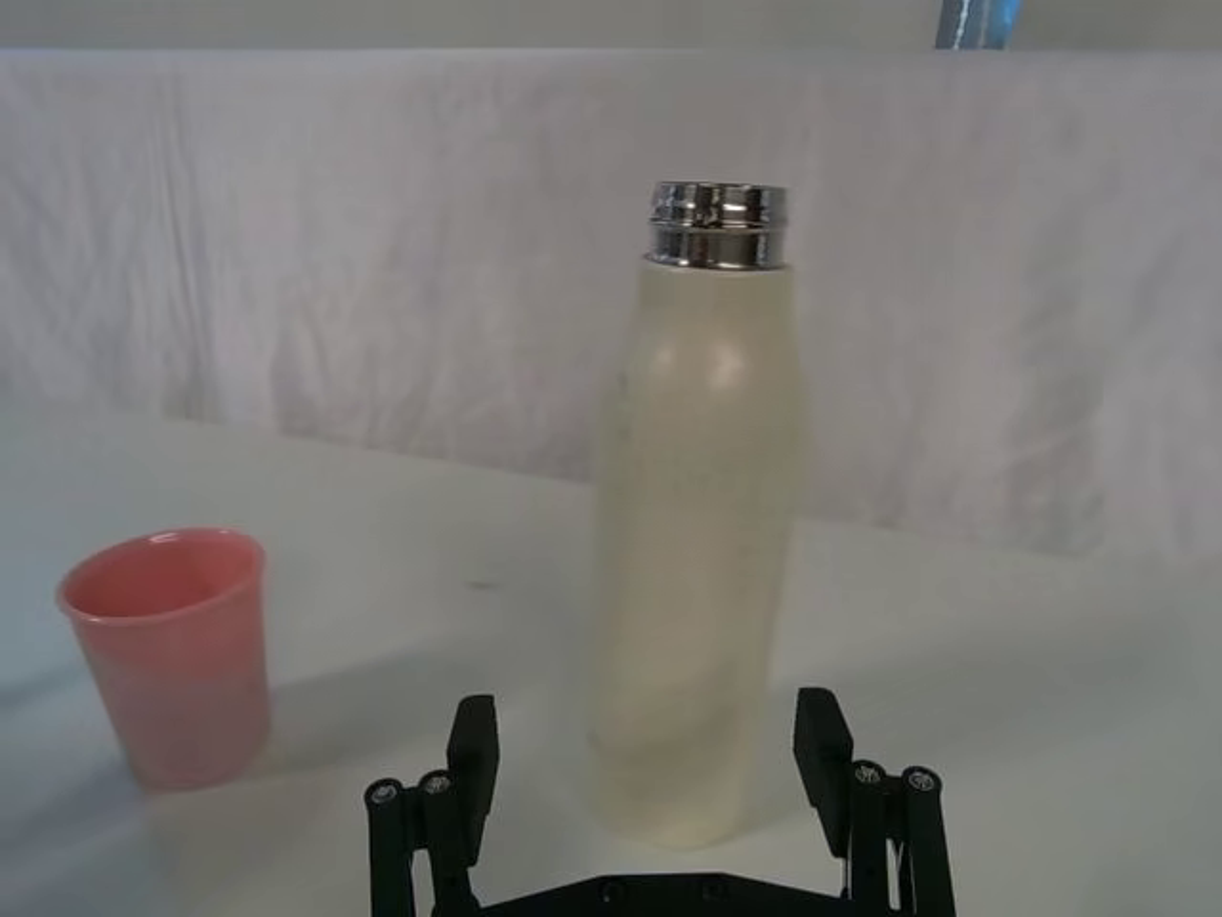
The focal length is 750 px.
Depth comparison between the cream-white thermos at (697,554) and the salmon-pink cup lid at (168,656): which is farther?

It's the salmon-pink cup lid.

